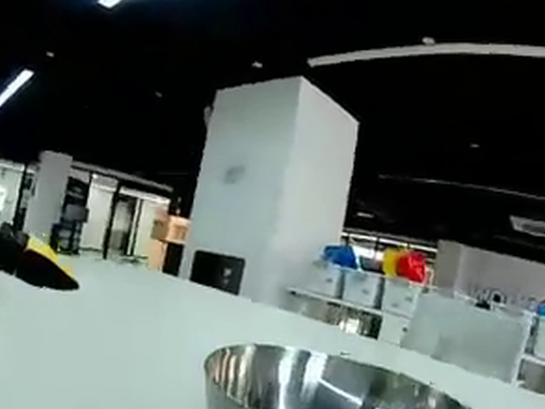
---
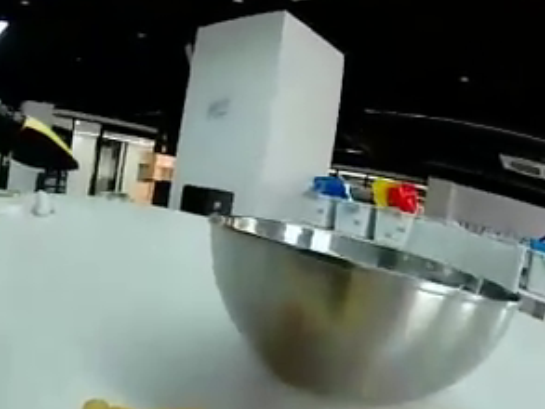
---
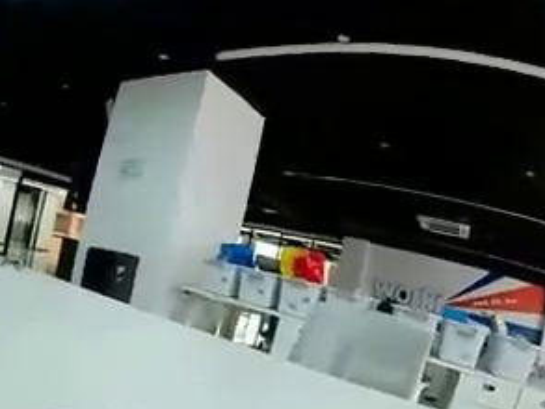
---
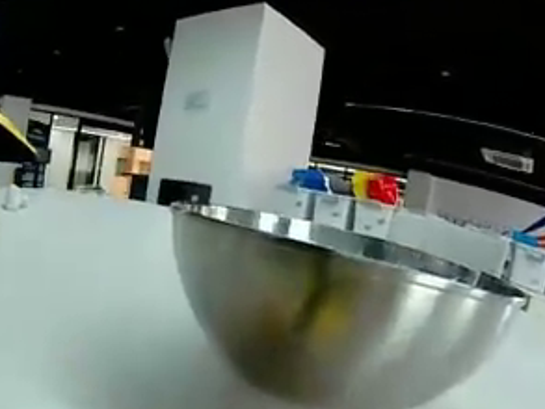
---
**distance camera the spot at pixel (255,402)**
0.18 metres

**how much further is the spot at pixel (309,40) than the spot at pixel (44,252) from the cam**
3.09 metres

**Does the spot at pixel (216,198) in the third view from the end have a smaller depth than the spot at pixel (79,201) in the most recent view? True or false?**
False

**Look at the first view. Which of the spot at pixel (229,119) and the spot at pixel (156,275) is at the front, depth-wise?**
The spot at pixel (156,275)

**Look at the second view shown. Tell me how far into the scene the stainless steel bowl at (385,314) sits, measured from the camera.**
0.15 metres

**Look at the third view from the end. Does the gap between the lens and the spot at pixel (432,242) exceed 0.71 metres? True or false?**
True

